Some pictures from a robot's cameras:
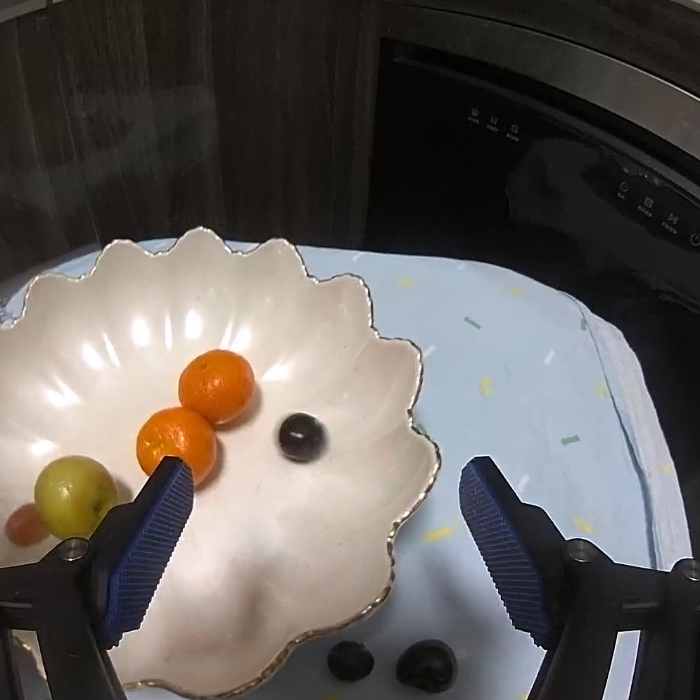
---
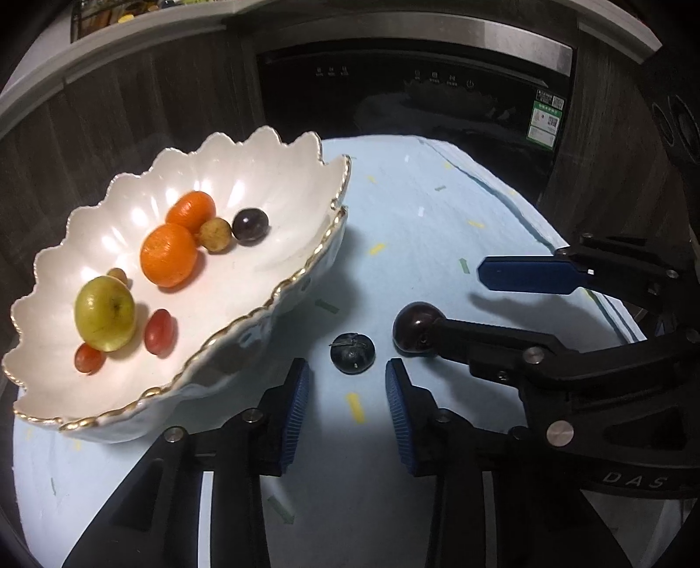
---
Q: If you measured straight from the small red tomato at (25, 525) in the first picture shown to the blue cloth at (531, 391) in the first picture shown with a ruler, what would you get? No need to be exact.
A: My estimate is 332 mm.
